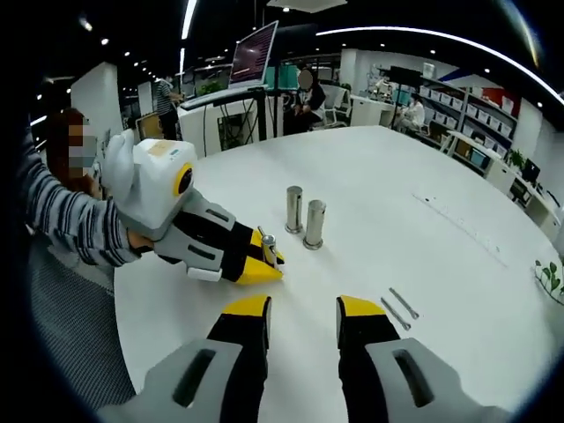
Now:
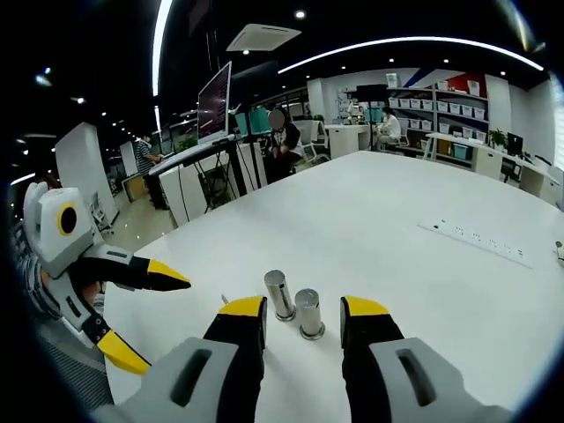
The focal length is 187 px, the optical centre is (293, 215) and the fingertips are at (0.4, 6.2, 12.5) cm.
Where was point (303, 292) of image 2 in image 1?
[314, 201]
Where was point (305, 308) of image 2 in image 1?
[313, 210]
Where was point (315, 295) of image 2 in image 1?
[321, 205]
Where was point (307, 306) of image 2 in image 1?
[315, 209]
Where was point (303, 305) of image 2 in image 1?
[312, 208]
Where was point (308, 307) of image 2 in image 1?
[316, 210]
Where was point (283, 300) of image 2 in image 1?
[296, 213]
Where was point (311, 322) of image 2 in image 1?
[314, 232]
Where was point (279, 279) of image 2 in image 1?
[298, 192]
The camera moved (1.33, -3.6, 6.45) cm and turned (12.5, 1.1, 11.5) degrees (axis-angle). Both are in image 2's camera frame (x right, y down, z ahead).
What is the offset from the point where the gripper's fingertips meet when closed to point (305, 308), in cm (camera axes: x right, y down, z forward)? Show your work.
Match in image 1: (313, 210)
Lens distortion: too large to triangulate
Depth: about 13.3 cm
Right of the camera: about 0.9 cm
Down from the camera: about 7.3 cm
From the fingertips = (right, down, depth) - fingertips = (0.9, 7.3, 13.3) - (0.4, 6.2, 12.5) = (0.5, 1.1, 0.8) cm
Would closing now pinch that exact spot? maybe
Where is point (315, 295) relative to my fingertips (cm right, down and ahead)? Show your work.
Match in image 1: (321, 205)
Lens distortion: too large to triangulate
Depth: about 13.8 cm
Right of the camera: about 1.7 cm
Down from the camera: about 6.4 cm
From the fingertips = (right, down, depth) - fingertips = (1.7, 6.4, 13.8) - (0.4, 6.2, 12.5) = (1.3, 0.2, 1.3) cm
Would closing now pinch that exact spot? maybe
